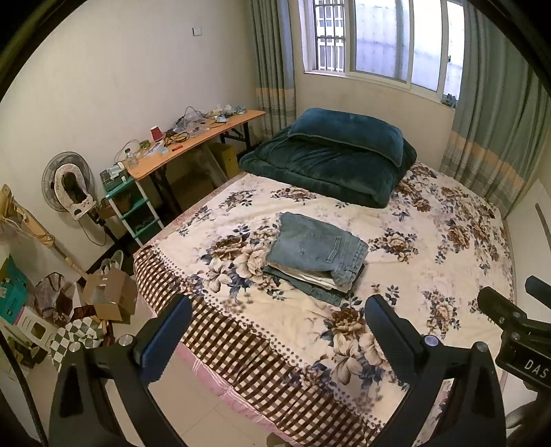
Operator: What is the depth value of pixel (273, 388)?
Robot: Approximately 511 mm.
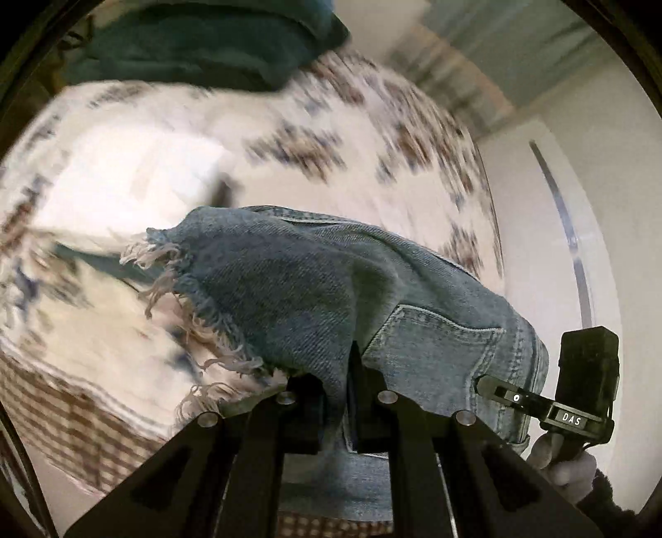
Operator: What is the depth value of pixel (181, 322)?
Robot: Approximately 348 mm.
